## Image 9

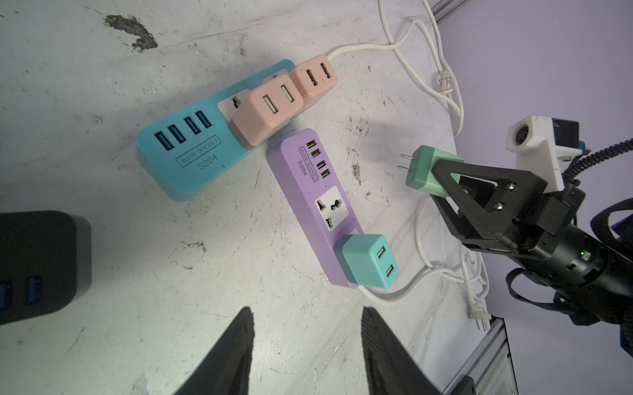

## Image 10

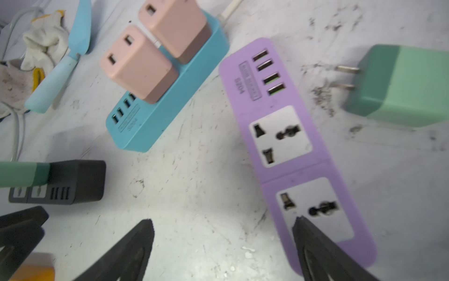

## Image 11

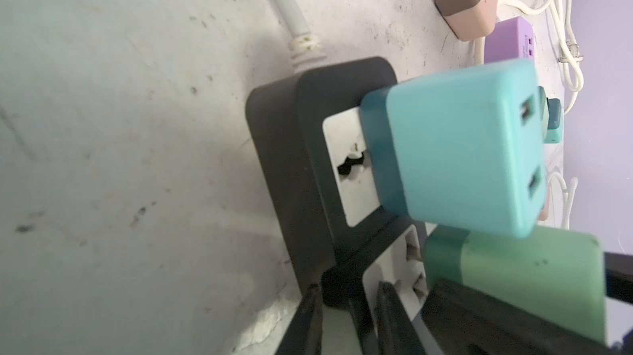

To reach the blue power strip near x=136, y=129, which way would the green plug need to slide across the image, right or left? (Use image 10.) Left
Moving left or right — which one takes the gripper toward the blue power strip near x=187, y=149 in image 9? Left
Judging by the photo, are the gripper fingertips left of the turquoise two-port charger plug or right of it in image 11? Left
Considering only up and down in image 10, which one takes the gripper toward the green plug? Up
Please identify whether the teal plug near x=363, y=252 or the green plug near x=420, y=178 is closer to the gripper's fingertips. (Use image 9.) The teal plug
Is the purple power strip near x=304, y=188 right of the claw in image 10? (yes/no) Yes
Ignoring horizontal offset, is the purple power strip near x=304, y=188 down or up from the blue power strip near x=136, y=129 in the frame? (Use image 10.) Down
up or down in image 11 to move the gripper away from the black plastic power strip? Down
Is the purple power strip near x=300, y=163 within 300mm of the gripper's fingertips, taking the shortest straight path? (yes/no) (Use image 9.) Yes
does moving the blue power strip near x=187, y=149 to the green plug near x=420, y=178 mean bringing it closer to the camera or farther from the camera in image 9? Farther
